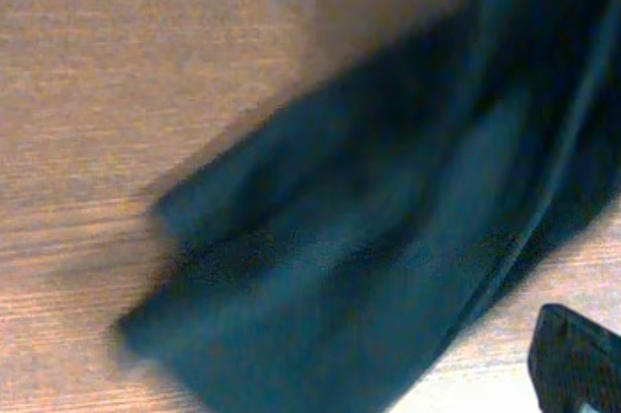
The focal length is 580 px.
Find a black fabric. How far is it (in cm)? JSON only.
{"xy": [384, 208], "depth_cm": 27.9}
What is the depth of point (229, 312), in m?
0.255
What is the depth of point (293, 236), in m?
0.269
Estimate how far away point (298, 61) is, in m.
0.299
